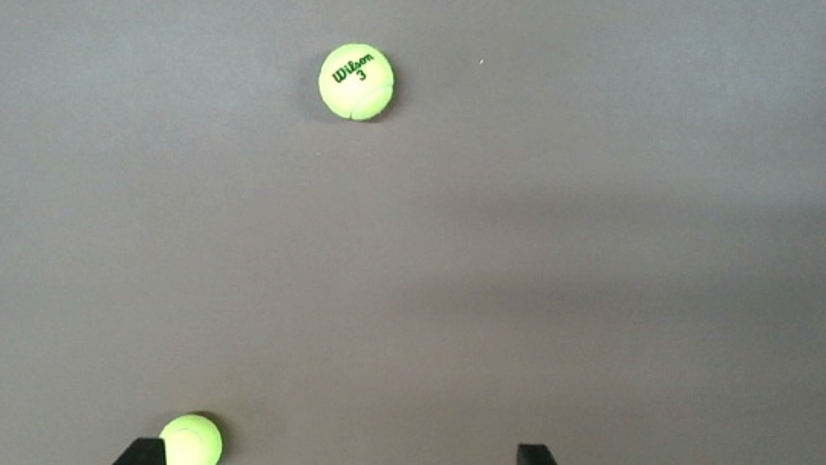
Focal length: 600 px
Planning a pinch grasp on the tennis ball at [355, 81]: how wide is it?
about 64 mm
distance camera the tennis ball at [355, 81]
about 521 mm
